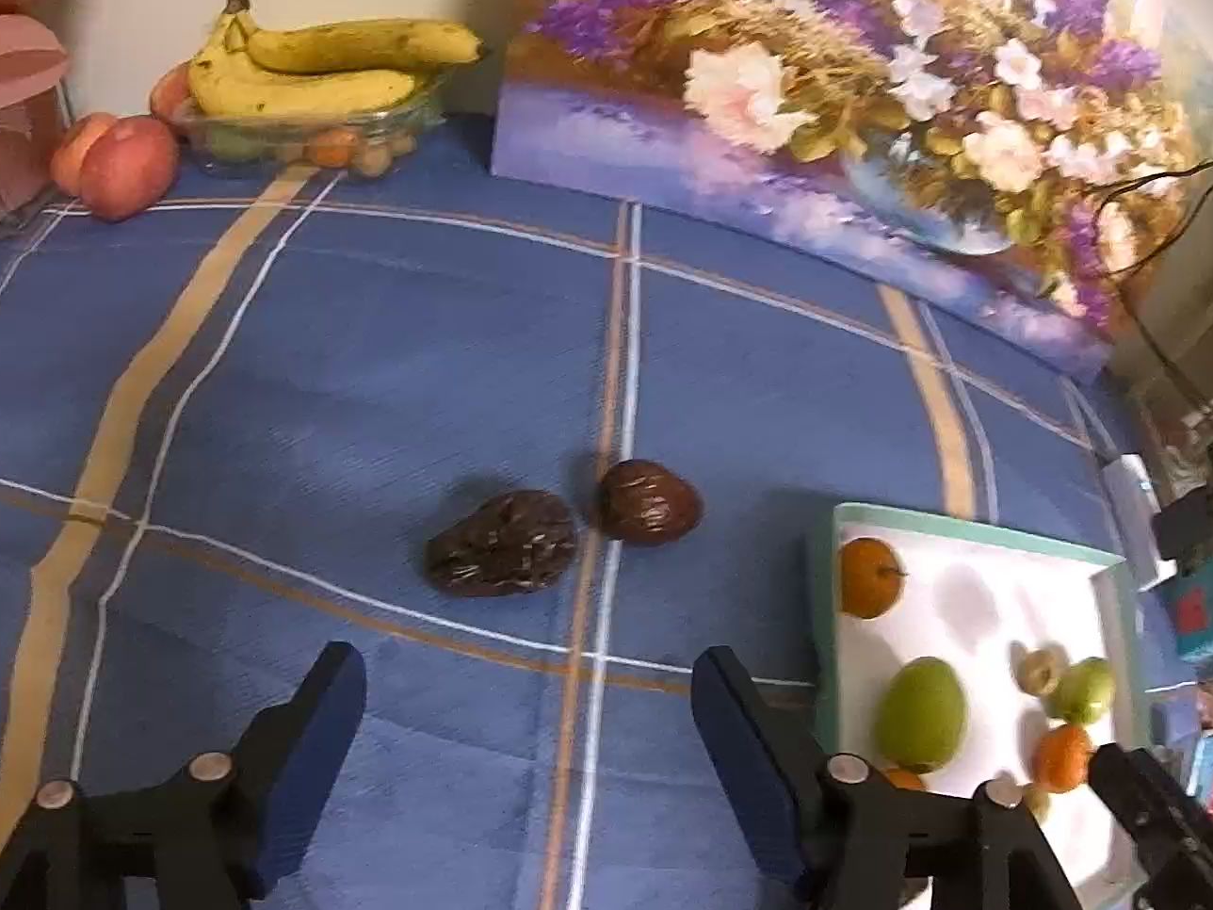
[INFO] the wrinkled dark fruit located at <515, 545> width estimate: 0.035 m
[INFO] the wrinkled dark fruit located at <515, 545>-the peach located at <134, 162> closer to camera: the wrinkled dark fruit
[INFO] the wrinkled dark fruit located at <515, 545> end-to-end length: 0.053 m
